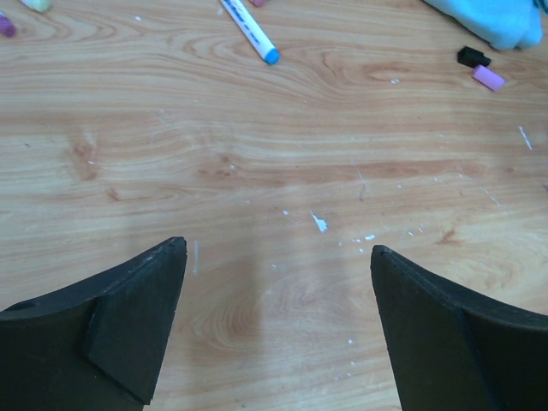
How close are the fingertips to the pink cap at pixel [490, 79], distance-wise, in inches? Round it. Spell it out.
thirteen inches

How close are the fingertips to the black cap at pixel [471, 57], distance-wise, in inches? Round it. Spell it out.
twelve inches

How close are the fingertips to the blue cloth at pixel [507, 23], distance-wise, in inches? Round it. Spell it out.
fourteen inches

How close are the fingertips to the white marker, distance-wise, in inches? Round it. Spell it out.
seven inches

